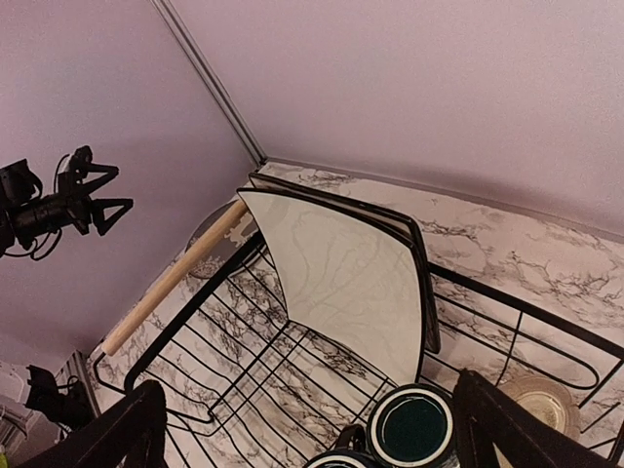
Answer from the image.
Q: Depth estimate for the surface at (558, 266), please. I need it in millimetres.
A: 357 mm.
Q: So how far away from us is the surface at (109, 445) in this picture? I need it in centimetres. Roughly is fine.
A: 6 cm.
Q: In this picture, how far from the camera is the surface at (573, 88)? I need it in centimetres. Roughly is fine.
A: 27 cm.
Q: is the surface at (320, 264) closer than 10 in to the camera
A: No.
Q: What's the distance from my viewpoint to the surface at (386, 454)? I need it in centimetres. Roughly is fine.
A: 23 cm.
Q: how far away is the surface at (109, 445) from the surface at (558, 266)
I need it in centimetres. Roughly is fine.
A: 49 cm.
